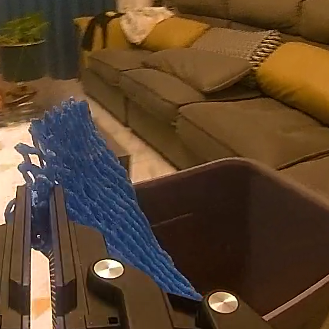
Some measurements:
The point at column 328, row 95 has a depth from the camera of 56.5 inches.
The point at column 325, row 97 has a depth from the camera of 56.9 inches.
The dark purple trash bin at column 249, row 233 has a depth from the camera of 18.5 inches.
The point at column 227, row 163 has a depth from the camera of 18.3 inches.
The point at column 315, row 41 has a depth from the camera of 70.3 inches.
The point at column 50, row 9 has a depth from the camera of 116.6 inches.
